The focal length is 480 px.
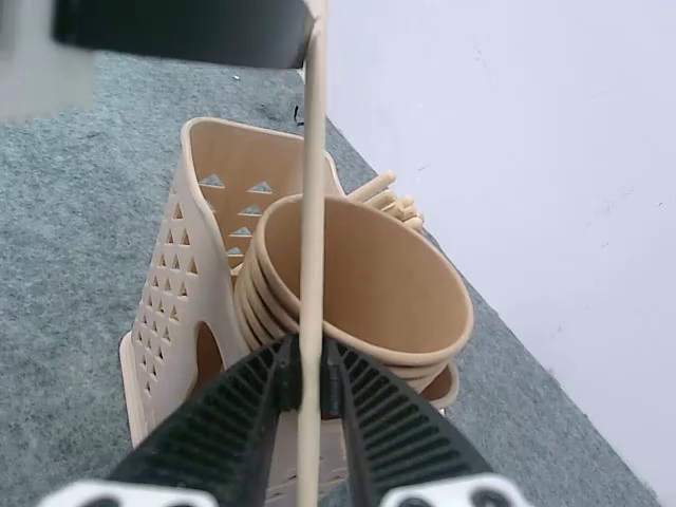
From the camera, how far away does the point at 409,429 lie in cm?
9.1

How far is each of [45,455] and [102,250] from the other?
0.166m

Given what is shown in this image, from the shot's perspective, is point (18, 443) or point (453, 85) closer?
point (18, 443)

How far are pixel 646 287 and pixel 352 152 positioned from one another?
45.9cm

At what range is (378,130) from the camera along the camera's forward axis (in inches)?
30.03

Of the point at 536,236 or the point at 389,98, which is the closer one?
the point at 536,236

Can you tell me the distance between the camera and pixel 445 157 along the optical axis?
0.680 meters

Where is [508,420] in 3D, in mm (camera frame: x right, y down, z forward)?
(180, 177, 495)

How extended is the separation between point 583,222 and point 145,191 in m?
0.475

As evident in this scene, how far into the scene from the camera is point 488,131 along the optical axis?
2.062 ft

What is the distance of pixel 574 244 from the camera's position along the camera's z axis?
0.560m

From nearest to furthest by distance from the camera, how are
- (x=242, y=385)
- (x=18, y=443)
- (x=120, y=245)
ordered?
1. (x=242, y=385)
2. (x=18, y=443)
3. (x=120, y=245)

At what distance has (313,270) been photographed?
0.422 ft

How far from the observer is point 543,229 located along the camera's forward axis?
0.585m

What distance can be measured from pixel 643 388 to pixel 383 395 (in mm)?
539

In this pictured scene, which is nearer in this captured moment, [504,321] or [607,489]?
[607,489]

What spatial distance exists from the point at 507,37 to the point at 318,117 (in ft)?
1.884

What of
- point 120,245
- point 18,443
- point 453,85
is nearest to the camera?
point 18,443

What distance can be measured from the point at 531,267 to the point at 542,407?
0.166m

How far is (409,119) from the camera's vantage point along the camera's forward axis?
2.359 ft

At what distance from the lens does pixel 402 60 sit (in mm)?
722

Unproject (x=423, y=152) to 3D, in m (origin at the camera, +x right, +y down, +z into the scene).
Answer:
(0.131, -0.143, 0.706)

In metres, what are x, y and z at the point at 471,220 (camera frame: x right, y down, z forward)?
(0.188, -0.040, 0.655)
